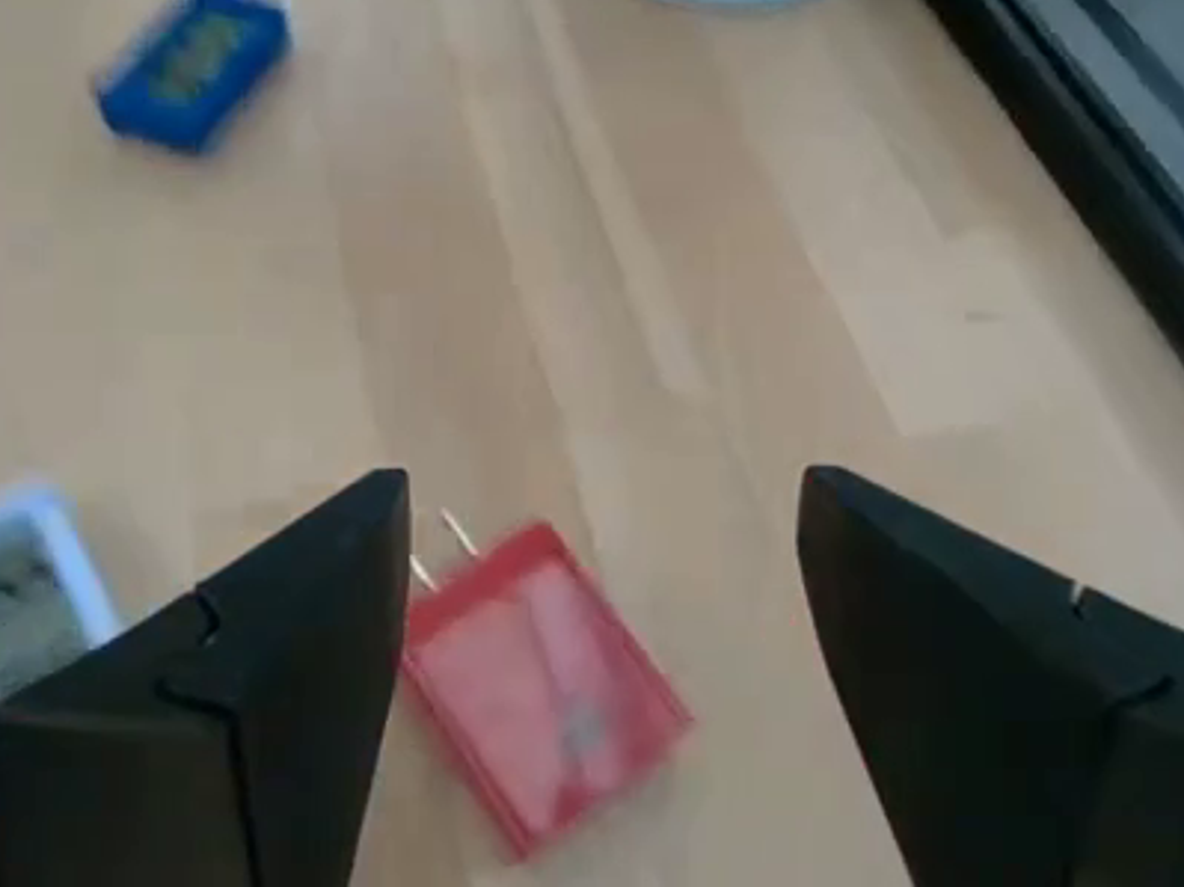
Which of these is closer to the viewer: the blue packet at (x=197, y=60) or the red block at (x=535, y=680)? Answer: The red block.
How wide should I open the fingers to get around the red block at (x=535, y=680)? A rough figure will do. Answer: About 0.04 m.
